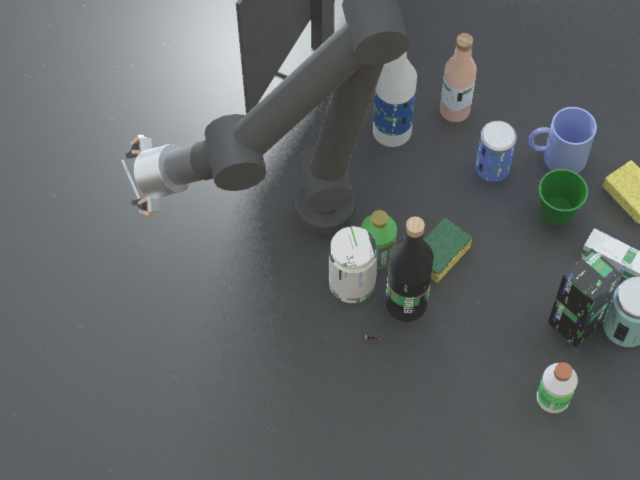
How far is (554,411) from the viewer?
98.49 inches

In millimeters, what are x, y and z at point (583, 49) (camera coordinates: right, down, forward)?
(532, -385, 2873)

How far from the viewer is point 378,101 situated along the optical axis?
2657 mm

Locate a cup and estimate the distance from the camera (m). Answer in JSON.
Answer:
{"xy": [561, 196], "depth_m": 2.705}

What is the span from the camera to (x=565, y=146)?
8.687ft

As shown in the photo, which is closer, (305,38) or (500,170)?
(500,170)

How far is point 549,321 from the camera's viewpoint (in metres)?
2.580

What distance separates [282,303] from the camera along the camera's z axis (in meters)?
2.611

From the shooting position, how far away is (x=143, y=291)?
8.609 ft

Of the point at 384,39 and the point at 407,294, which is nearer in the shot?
the point at 384,39

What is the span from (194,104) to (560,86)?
72.8 centimetres

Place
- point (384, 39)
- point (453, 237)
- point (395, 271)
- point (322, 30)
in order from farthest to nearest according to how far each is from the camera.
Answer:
point (322, 30) → point (453, 237) → point (395, 271) → point (384, 39)

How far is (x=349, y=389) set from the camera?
2531mm

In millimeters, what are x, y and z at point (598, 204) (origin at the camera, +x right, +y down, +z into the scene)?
(529, -67, 2705)

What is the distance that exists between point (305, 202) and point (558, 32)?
660 mm

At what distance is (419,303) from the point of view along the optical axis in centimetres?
253.5

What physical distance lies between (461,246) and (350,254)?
0.244 meters

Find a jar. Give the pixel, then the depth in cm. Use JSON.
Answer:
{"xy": [352, 264], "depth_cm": 248.2}

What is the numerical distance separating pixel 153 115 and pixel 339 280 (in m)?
0.551
